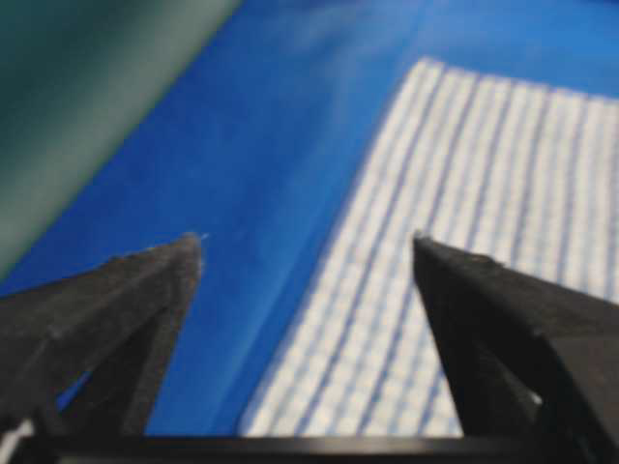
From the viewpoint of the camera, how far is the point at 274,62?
522 millimetres

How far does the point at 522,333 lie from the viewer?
0.097m

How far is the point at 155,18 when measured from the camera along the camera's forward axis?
468mm

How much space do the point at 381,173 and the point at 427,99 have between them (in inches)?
3.76

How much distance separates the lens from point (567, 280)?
0.357m

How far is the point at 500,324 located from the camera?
0.345 feet

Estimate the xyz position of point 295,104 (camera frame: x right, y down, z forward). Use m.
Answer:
(-0.002, -0.096, 0.481)

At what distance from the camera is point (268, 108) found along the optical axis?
47.8 cm

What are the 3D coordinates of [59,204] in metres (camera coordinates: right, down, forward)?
(-0.159, -0.016, 0.408)

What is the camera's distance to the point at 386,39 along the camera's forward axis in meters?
0.542

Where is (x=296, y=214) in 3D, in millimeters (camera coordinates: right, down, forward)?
(-1, -9, 402)

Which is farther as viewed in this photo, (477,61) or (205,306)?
(477,61)

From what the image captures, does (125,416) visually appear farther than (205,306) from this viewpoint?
No

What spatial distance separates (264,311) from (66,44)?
21.6 centimetres

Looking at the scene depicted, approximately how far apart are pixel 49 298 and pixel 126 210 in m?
0.308

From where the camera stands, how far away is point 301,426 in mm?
304

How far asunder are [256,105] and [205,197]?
0.344 feet

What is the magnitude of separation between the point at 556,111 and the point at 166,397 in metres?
0.350

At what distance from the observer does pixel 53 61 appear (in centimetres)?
39.0

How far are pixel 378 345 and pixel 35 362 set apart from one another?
0.856 feet

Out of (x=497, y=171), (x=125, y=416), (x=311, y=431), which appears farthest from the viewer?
(x=497, y=171)

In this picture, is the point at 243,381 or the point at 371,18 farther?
the point at 371,18

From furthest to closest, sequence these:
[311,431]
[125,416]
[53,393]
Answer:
[311,431]
[125,416]
[53,393]
